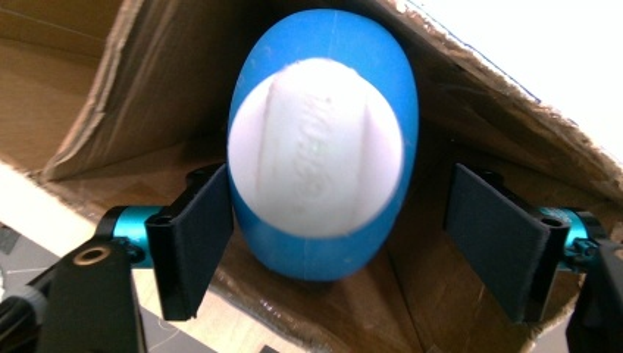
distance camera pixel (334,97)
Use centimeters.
approximately 7.3 cm
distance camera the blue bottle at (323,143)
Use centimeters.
approximately 7.5 cm
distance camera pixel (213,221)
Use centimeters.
approximately 8.5 cm
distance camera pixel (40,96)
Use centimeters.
approximately 13.7 cm
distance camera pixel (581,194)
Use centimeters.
approximately 11.4 cm
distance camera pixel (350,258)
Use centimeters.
approximately 10.6 cm
